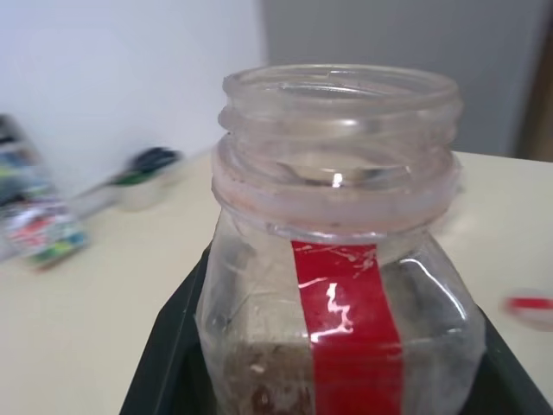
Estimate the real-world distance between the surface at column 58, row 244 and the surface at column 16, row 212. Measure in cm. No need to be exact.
Roughly 6 cm.

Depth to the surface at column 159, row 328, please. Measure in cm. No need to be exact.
Its depth is about 7 cm.

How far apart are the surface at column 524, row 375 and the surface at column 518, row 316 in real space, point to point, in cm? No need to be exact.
Roughly 28 cm in a straight line.

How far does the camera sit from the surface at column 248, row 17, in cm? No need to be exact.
82 cm.

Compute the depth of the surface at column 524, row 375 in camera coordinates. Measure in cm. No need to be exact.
Around 6 cm.

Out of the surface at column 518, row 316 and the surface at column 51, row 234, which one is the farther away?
That would be the surface at column 51, row 234.

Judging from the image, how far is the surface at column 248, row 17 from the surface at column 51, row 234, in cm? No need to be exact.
Just about 67 cm.

